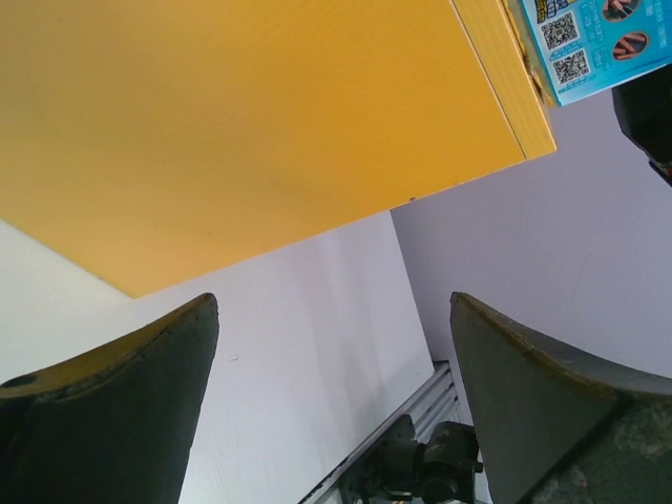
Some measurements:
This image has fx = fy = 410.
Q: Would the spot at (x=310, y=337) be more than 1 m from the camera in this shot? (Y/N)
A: N
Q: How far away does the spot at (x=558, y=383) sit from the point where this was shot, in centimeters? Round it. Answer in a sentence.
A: The distance from the camera to the spot at (x=558, y=383) is 7 cm.
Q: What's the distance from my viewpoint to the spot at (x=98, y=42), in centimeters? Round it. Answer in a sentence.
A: The camera sees the spot at (x=98, y=42) at a depth of 17 cm.
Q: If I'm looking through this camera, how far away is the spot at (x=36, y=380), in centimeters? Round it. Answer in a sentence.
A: From the viewpoint of this photo, the spot at (x=36, y=380) is 8 cm away.
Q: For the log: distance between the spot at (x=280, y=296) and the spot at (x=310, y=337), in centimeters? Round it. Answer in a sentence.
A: The straight-line distance between the spot at (x=280, y=296) and the spot at (x=310, y=337) is 7 cm.
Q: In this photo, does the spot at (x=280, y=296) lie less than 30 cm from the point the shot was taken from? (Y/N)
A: N
